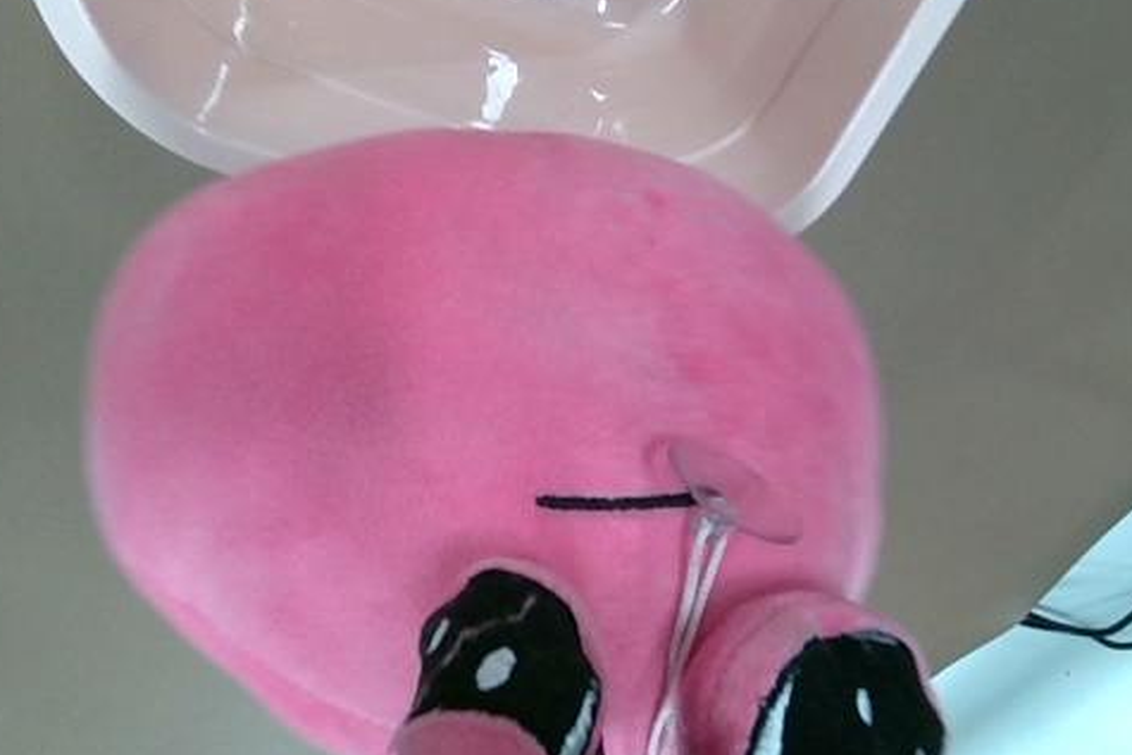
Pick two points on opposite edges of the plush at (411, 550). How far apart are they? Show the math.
Real size ≈ 16.8 cm
Endpoints: (144, 593), (878, 476)
Size in pixels = √((878 − 144)² + (593 − 476)²) = 743 px
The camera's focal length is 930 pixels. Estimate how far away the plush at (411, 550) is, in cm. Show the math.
Depth = focal length × real size / size in pixels = 930 × 16.8 / 743 = 21.0 cm
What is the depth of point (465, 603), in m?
0.161
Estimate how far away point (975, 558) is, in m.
0.688
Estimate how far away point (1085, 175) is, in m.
0.466
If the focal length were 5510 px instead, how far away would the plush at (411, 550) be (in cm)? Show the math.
Depth = focal length × real size / size in pixels = 5510 × 16.8 / 743 = 124.6 cm
